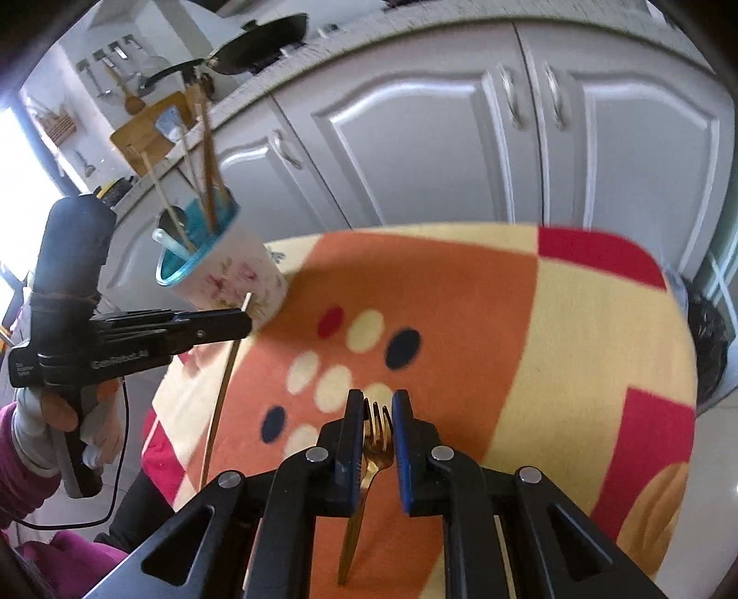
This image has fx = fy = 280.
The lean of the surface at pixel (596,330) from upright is 90 deg.
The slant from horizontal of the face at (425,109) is 90 deg.
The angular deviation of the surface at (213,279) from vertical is 6 deg.
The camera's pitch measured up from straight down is 46 deg.
